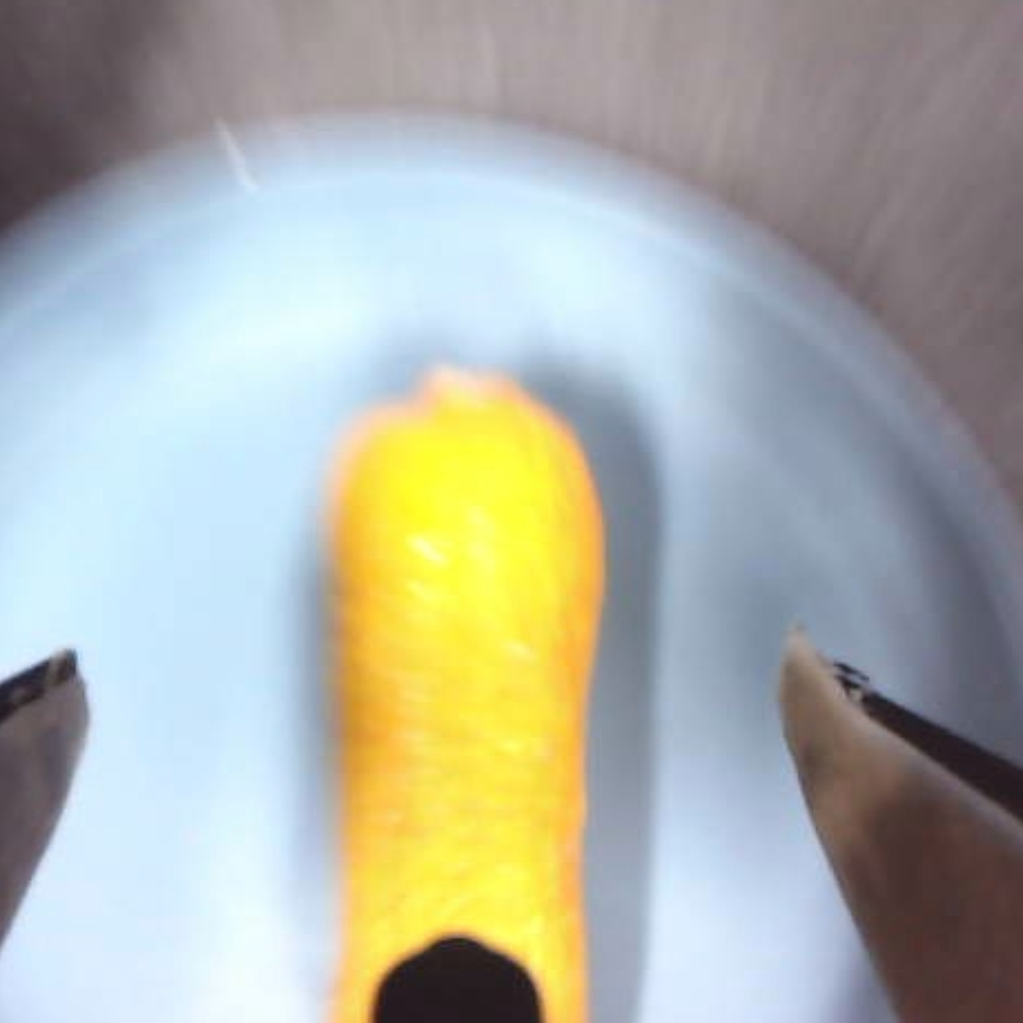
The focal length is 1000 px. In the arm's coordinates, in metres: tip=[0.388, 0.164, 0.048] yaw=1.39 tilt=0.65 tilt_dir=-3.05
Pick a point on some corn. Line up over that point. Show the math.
Corn: at (462, 734)
Spot straight below the gripper: (440, 678)
Gap right in the picture: about 0.003 m
Gap up in the picture: about -0.008 m
Picture right, in the arm's axes = (cos(yaw), sin(yaw)) = (cos(1.39), sin(1.39)) = (0.180, 0.984)
Picture up, in the arm's axes = (-sin(yaw), cos(yaw)) = (-0.984, 0.180)
Move = gap right * picture right + gap up * picture up = 0.003 * (0.180, 0.984) + (-0.008) * (-0.984, 0.180) = (0.008, 0.002) m
Goal = tip + move = (0.388, 0.164) + (0.008, 0.002) = (0.396, 0.166) m
Distance to move = sqrt(0.008^2 + 0.002^2) = 0.008 m
Lined up before moving (within 0.02 m)? 0.008 < 0.02, so yes
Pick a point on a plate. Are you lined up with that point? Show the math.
Plate: at (110, 464)
Spot straight below the gripper: (440, 678)
Gap right in the picture: about -0.065 m
Gap up in the picture: about 0.038 m
Picture right, in the arm's axes = (cos(yaw), sin(yaw)) = (cos(1.39), sin(1.39)) = (0.180, 0.984)
Picture up, in the arm's axes = (-sin(yaw), cos(yaw)) = (-0.984, 0.180)
Move = gap right * picture right + gap up * picture up = -0.065 * (0.180, 0.984) + 0.038 * (-0.984, 0.180) = (-0.049, -0.057) m
Goal = tip + move = (0.388, 0.164) + (-0.049, -0.057) = (0.339, 0.107) m
Distance to move = sqrt((-0.049)^2 + (-0.057)^2) = 0.075 m
Lined up (within 0.02 m)? 0.075 >= 0.02, so no
